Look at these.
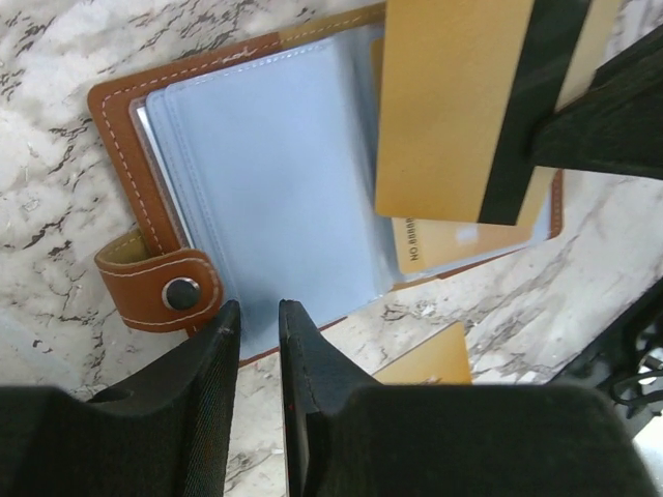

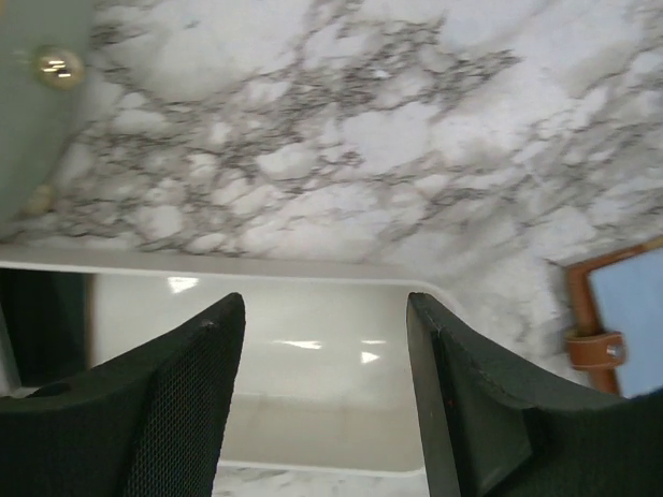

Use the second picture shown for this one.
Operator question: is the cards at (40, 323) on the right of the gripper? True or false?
false

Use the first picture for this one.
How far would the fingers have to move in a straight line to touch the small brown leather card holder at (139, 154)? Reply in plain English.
It measures 2.4 inches.

